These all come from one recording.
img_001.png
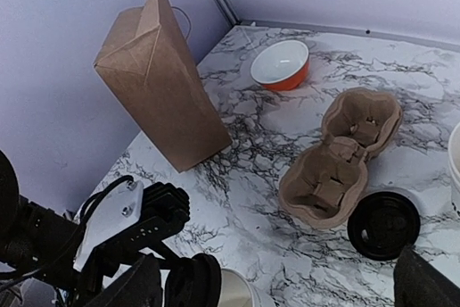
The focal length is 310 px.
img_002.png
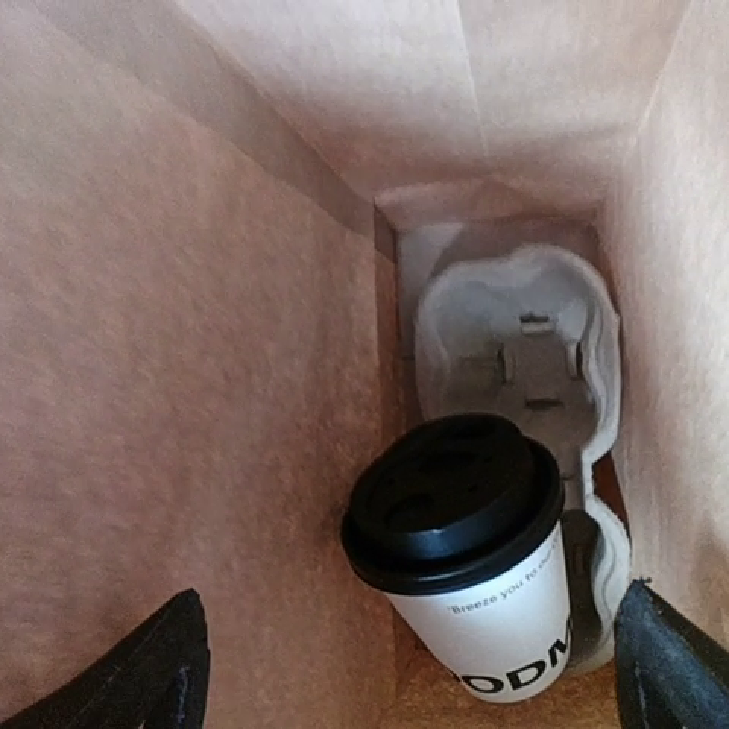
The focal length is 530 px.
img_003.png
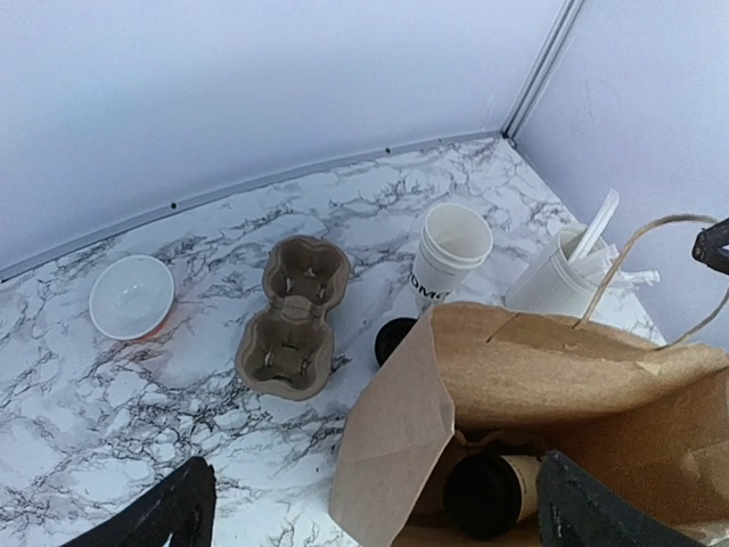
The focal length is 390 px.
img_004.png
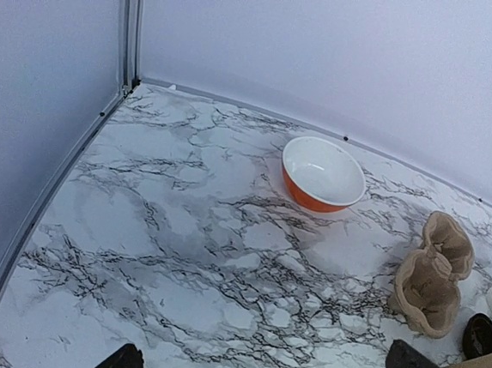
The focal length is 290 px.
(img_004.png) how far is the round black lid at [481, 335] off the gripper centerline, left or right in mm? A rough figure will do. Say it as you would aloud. three hundred forty-three millimetres to the right
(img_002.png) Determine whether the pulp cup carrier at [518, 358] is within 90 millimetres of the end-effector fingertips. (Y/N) N
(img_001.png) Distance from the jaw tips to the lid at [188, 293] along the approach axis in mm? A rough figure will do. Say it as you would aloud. seventy-seven millimetres
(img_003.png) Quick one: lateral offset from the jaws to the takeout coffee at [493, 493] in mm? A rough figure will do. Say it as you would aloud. one hundred eight millimetres to the right
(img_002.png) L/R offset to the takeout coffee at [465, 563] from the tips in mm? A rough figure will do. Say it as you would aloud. eighteen millimetres to the right
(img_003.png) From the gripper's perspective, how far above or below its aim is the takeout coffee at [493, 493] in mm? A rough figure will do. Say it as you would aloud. two hundred ten millimetres down
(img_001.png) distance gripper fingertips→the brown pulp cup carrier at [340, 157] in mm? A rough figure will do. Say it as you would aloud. three hundred six millimetres
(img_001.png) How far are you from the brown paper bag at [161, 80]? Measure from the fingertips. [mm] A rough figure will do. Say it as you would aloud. four hundred one millimetres
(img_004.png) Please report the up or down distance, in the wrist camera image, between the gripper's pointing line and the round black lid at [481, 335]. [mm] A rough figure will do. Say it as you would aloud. two hundred twenty-nine millimetres down
